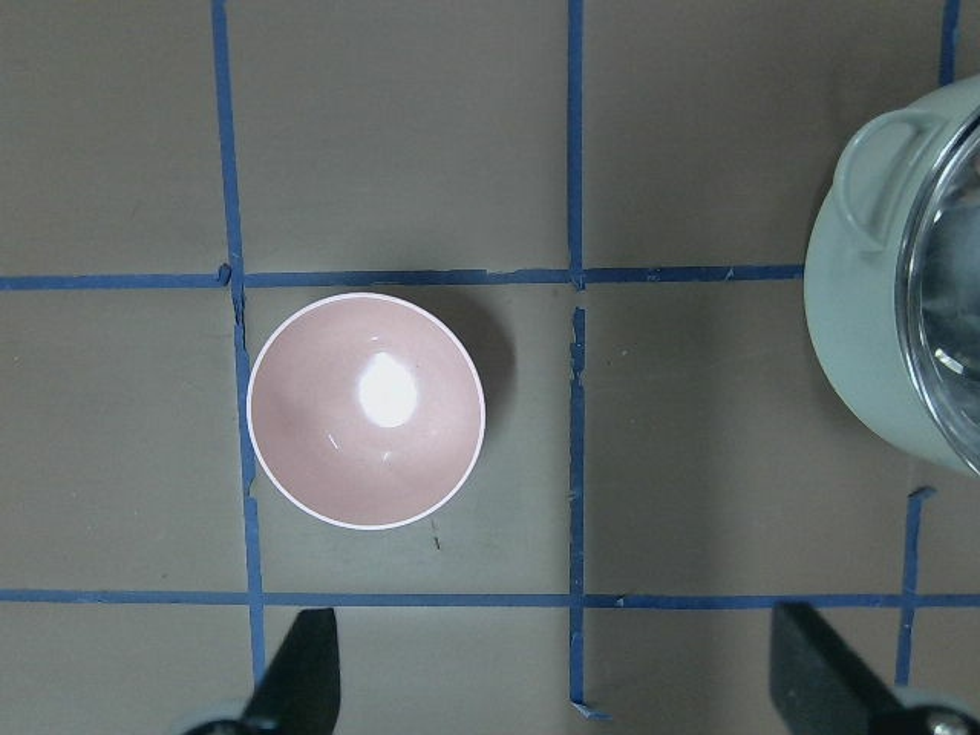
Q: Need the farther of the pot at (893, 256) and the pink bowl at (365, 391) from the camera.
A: the pink bowl
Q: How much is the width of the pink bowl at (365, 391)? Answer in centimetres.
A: roughly 14.8 cm
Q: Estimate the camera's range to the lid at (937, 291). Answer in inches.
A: roughly 17.1 in
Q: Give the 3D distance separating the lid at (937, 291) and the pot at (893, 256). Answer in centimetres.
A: roughly 10.9 cm
